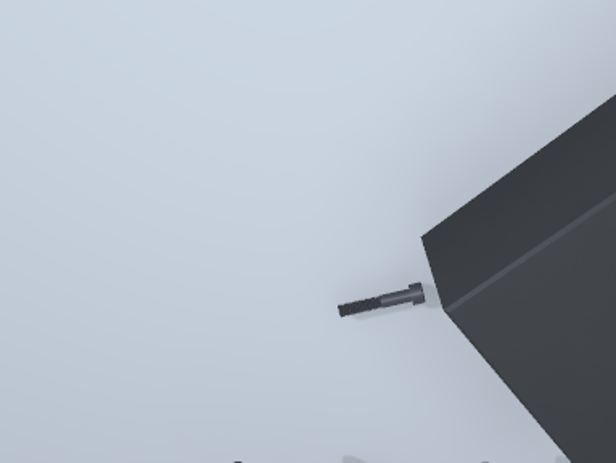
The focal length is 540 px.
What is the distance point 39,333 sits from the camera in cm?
17.4

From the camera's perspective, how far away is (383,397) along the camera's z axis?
171 mm

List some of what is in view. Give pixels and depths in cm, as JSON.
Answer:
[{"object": "bolt", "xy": [385, 301], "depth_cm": 15.4}]

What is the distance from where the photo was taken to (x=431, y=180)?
0.15 meters

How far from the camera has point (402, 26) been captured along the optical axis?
13.4 cm

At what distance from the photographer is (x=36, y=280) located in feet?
0.55

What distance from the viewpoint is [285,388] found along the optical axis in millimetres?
173

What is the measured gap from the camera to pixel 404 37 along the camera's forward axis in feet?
0.44

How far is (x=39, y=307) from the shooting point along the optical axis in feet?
0.56
